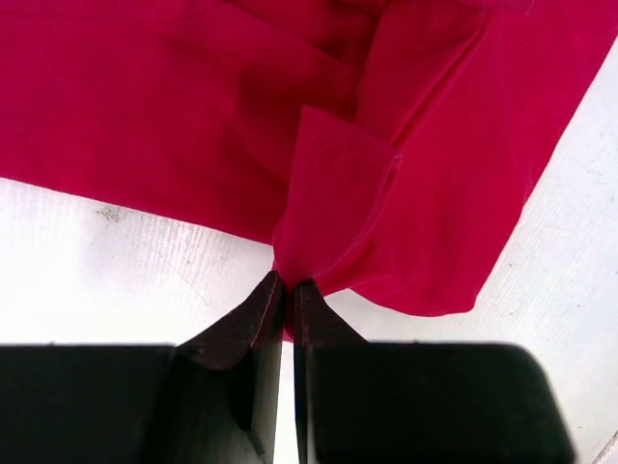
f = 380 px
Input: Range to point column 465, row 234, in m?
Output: 0.213
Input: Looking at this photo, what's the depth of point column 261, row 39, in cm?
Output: 16.4
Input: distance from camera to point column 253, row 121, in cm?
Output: 18.1
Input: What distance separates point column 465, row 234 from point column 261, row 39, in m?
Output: 0.148
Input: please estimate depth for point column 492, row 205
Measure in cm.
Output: 21.2
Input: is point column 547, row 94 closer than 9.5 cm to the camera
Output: No.
